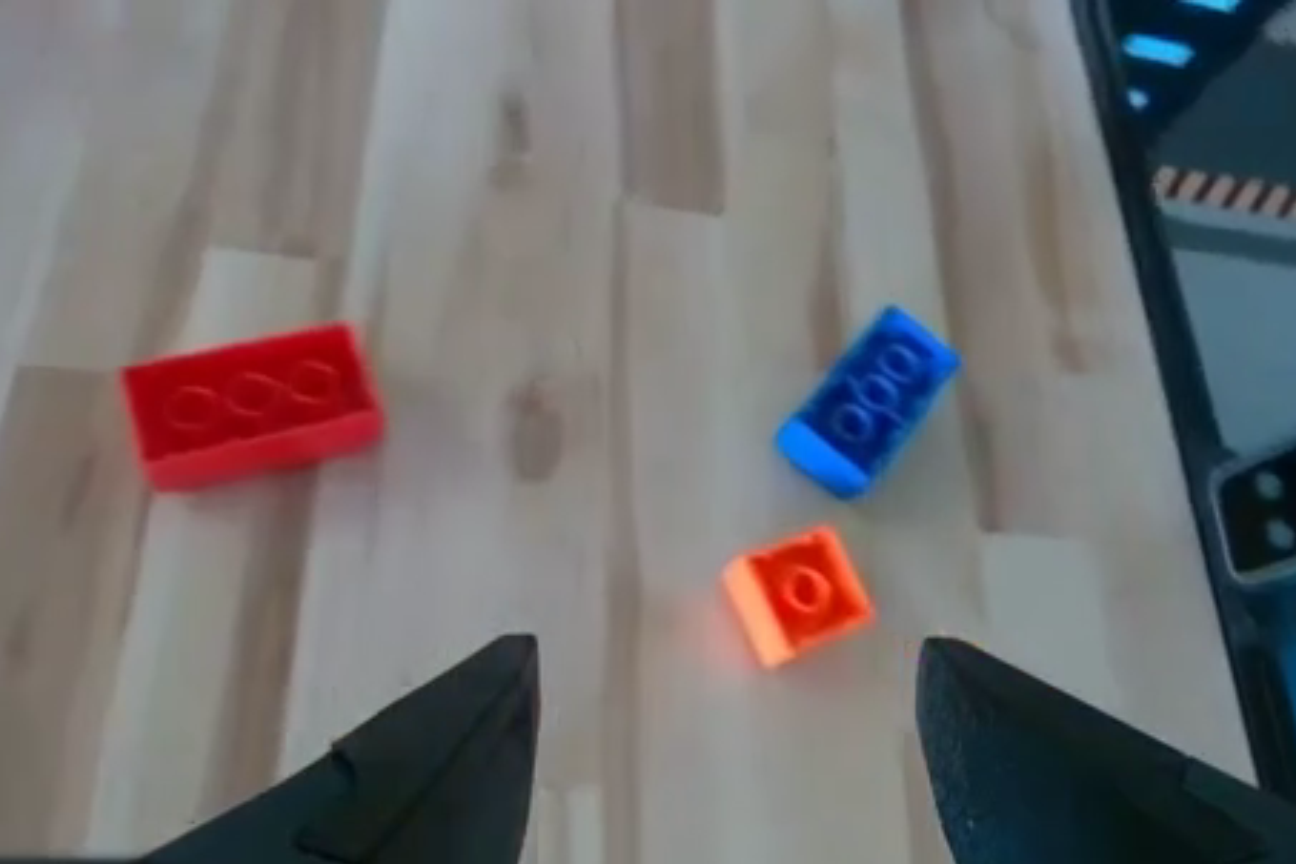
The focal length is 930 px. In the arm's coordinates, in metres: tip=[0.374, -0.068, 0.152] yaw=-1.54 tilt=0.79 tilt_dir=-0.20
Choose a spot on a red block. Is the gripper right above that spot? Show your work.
Red block: at (261, 404)
Going straight down, the gripper lands at: (564, 829)
Error right in the image: about -0.095 m
Error up in the image: about 0.111 m
Image right, in the arm's axes = (cos(yaw), sin(yaw)) = (cos(-1.54), sin(-1.54)) = (0.031, -1.000)
Image up, in the arm's axes = (-sin(yaw), cos(yaw)) = (1.000, 0.031)
Move = error right * image right + error up * image up = -0.095 * (0.031, -1.000) + 0.111 * (1.000, 0.031) = (0.108, 0.098) m
Target = tip + move = (0.374, -0.068) + (0.108, 0.098) = (0.482, 0.030) m
Length of the move = sqrt(0.108^2 + 0.098^2) = 0.146 m
Lined up (within 0.02 m)? 0.146 >= 0.02, so no
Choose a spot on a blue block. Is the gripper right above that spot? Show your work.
Blue block: at (845, 433)
Going straight down, the gripper lands at: (564, 829)
Error right in the image: about 0.084 m
Error up in the image: about 0.122 m
Image right, in the arm's axes = (cos(yaw), sin(yaw)) = (cos(-1.54), sin(-1.54)) = (0.031, -1.000)
Image up, in the arm's axes = (-sin(yaw), cos(yaw)) = (1.000, 0.031)
Move = error right * image right + error up * image up = 0.084 * (0.031, -1.000) + 0.122 * (1.000, 0.031) = (0.125, -0.080) m
Target = tip + move = (0.374, -0.068) + (0.125, -0.080) = (0.499, -0.148) m
Length of the move = sqrt(0.125^2 + (-0.080)^2) = 0.148 m
Lined up (within 0.02 m)? 0.148 >= 0.02, so no
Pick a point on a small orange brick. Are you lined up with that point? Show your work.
Small orange brick: at (796, 587)
Going straight down, the gripper lands at: (564, 829)
Error right in the image: about 0.065 m
Error up in the image: about 0.069 m
Image right, in the arm's axes = (cos(yaw), sin(yaw)) = (cos(-1.54), sin(-1.54)) = (0.031, -1.000)
Image up, in the arm's axes = (-sin(yaw), cos(yaw)) = (1.000, 0.031)
Move = error right * image right + error up * image up = 0.065 * (0.031, -1.000) + 0.069 * (1.000, 0.031) = (0.071, -0.063) m
Target = tip + move = (0.374, -0.068) + (0.071, -0.063) = (0.445, -0.131) m
Length of the move = sqrt(0.071^2 + (-0.063)^2) = 0.095 m
Lined up (within 0.02 m)? 0.095 >= 0.02, so no
